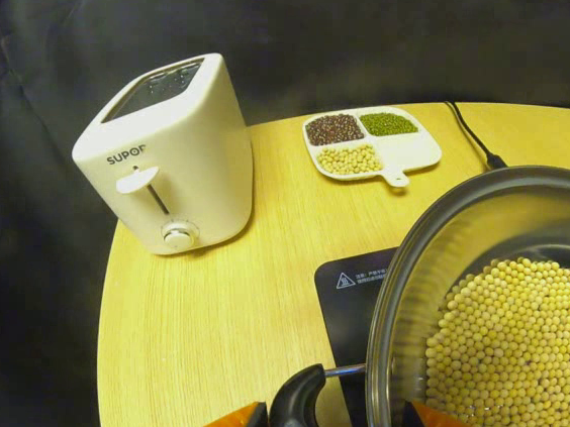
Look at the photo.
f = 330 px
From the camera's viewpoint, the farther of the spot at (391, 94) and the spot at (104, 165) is the spot at (391, 94).
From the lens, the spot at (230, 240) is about 0.310m away.
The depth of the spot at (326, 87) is 0.452m.
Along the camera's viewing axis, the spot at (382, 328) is 0.114m out.
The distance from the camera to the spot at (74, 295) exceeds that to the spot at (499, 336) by 0.321m.
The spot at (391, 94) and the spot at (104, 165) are 0.424m apart.
